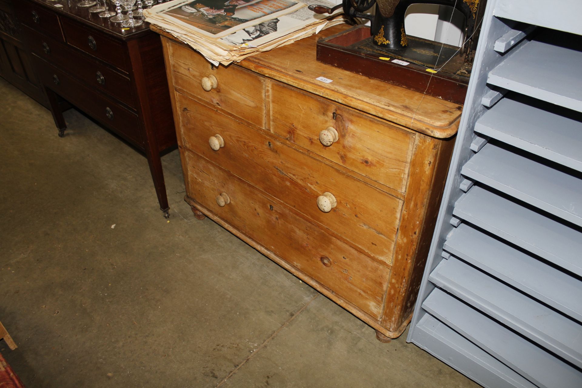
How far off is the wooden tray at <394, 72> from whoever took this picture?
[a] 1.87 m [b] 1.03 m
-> a
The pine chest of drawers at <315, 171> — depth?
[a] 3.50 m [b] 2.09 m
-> b
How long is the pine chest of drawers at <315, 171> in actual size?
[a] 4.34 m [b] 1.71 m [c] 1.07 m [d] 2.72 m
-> c
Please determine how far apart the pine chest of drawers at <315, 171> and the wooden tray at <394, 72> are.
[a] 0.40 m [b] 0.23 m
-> a
